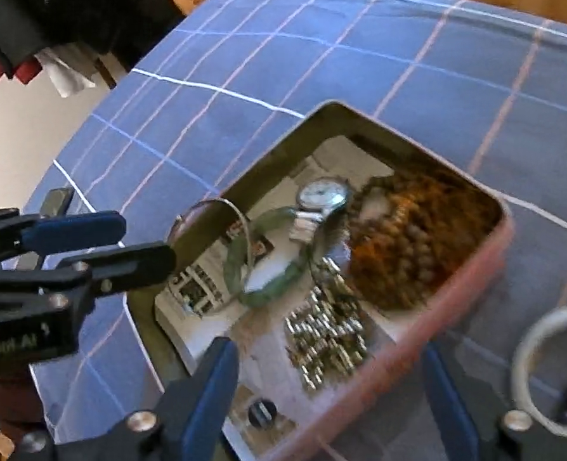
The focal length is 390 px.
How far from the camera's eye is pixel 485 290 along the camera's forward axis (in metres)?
0.192

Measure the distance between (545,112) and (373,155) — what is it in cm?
13.3

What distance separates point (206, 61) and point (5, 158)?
1.159 metres

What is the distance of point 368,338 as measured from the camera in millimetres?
209

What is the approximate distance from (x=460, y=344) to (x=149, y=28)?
3.843 ft

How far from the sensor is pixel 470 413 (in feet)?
0.236

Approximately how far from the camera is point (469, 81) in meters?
0.262

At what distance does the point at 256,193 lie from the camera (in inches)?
10.61

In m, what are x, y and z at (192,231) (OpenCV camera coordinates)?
(-0.061, 0.001, 0.254)

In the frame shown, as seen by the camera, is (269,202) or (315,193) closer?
(315,193)

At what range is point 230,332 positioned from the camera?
0.249m

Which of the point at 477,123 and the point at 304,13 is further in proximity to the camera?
the point at 304,13

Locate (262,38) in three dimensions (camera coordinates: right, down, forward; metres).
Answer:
(-0.029, -0.221, 0.411)

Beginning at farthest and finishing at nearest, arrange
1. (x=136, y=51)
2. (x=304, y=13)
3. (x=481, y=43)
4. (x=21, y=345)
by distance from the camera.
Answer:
1. (x=136, y=51)
2. (x=304, y=13)
3. (x=481, y=43)
4. (x=21, y=345)

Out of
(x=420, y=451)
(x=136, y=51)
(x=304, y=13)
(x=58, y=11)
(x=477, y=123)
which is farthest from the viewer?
(x=136, y=51)

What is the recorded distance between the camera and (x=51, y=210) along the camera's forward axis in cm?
44.2

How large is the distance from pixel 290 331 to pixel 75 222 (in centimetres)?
13.9

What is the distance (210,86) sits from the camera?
15.92 inches

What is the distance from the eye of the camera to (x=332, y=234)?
24.4 cm

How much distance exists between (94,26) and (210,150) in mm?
835

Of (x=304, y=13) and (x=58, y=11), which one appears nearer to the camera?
(x=304, y=13)

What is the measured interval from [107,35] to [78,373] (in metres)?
0.942

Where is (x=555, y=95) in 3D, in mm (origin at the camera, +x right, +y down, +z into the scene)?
(197, -104, 223)
